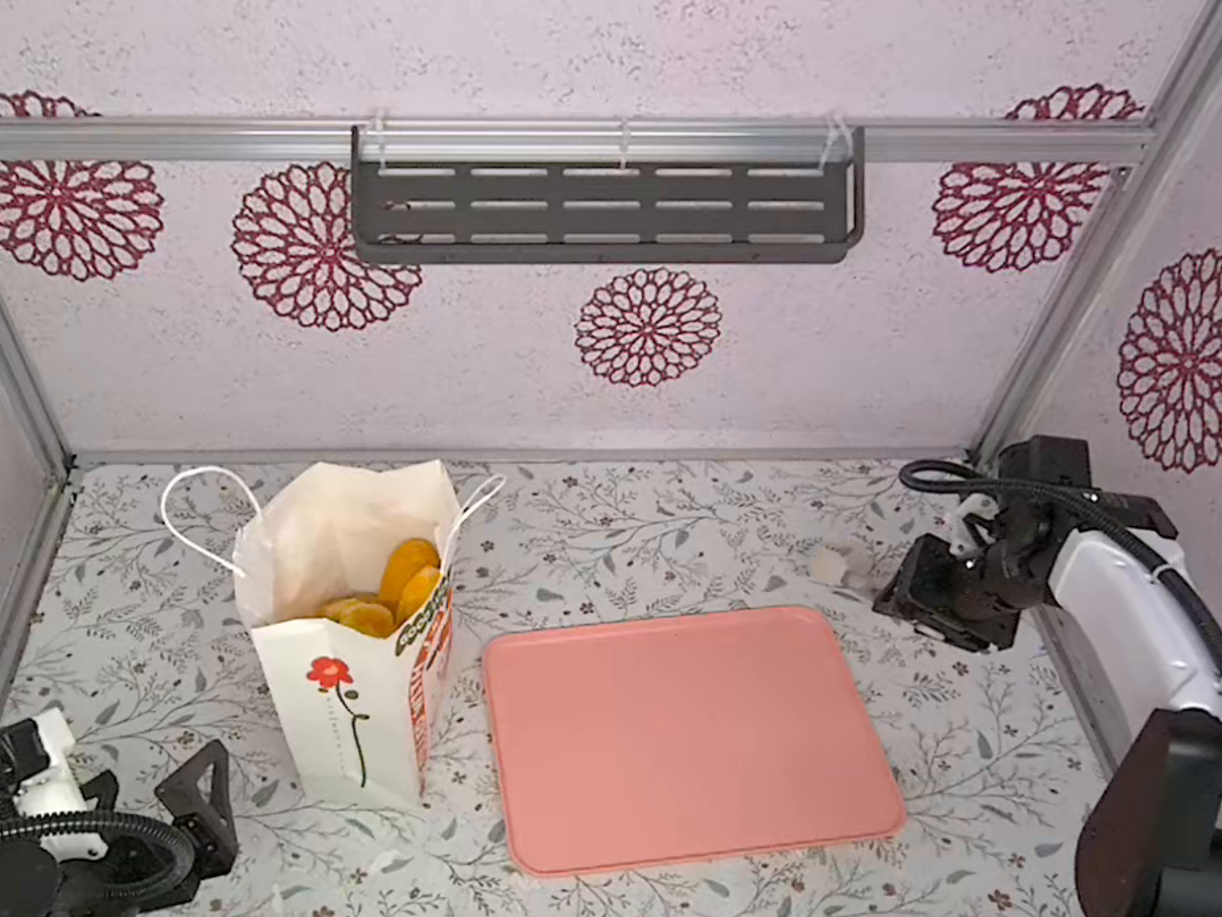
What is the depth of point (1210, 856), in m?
0.481
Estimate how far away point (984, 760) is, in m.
0.978
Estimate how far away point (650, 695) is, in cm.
101.3
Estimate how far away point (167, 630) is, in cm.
107.5
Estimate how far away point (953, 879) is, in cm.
90.8
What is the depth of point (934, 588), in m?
0.821
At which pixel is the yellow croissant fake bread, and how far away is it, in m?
(410, 556), 0.953 m
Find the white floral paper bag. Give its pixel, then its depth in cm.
(357, 711), 83.6 cm
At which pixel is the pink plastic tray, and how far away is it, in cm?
(655, 720), 99.6 cm
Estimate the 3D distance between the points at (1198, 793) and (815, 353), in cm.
78.1
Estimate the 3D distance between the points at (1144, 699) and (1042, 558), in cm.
15.1
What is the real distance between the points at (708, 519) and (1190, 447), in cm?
47.6
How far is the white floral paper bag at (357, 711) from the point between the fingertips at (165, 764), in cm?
19.6
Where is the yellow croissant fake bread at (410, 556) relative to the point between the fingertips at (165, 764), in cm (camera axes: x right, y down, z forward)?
14.8, -14.1, 27.7
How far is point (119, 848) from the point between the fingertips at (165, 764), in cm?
10.6
